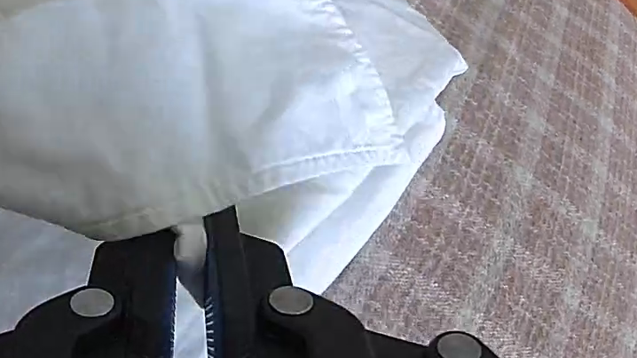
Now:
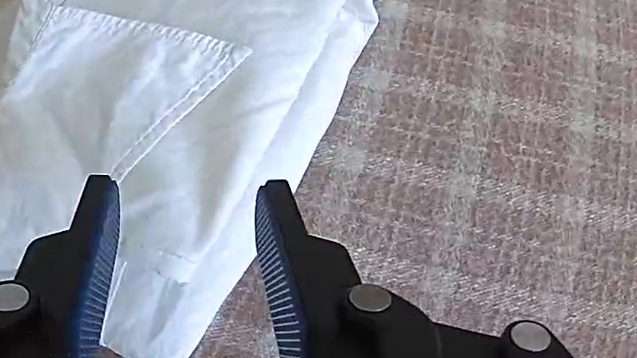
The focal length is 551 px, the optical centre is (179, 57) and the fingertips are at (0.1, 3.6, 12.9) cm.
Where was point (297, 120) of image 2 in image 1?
[350, 217]
